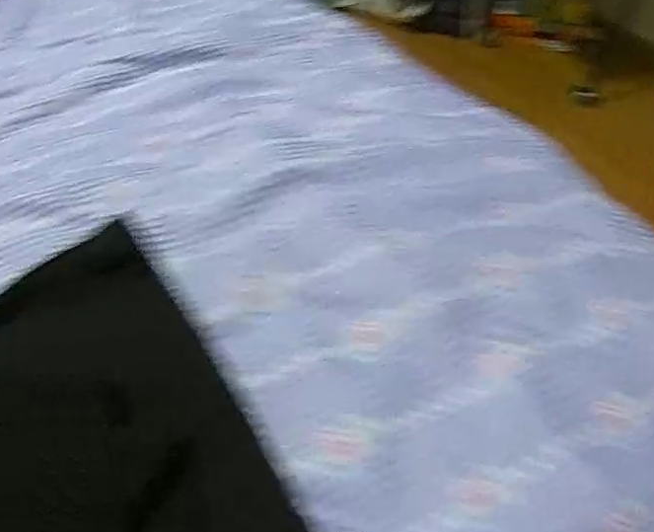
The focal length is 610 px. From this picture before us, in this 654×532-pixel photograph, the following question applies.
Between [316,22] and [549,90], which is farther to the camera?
[549,90]

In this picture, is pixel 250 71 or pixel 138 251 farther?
pixel 250 71

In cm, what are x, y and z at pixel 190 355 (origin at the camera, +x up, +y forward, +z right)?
(-4.2, 28.1, -6.4)

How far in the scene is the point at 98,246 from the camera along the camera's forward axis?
34.7 centimetres

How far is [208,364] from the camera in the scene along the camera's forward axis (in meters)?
0.277

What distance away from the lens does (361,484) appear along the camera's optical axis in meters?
0.241

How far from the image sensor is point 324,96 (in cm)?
51.1

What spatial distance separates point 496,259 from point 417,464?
14.2 centimetres

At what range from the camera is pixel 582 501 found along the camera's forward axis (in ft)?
0.753

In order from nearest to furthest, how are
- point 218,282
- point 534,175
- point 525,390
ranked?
point 525,390 → point 218,282 → point 534,175

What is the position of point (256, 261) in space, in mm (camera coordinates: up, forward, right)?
(3, 347, -40)

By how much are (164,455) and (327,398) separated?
0.079 metres

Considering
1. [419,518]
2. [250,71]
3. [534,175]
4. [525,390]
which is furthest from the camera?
[250,71]

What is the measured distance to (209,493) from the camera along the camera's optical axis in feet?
0.738

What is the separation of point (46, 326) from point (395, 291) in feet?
0.612

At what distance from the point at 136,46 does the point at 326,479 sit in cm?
54.8

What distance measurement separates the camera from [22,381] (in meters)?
0.271

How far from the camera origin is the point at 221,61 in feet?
1.918

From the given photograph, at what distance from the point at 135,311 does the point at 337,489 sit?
141 millimetres

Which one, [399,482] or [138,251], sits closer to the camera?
[399,482]

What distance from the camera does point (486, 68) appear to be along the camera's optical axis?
177.8 cm

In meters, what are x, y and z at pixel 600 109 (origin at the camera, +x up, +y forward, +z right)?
(0.468, 1.582, 0.788)

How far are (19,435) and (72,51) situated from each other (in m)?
0.557
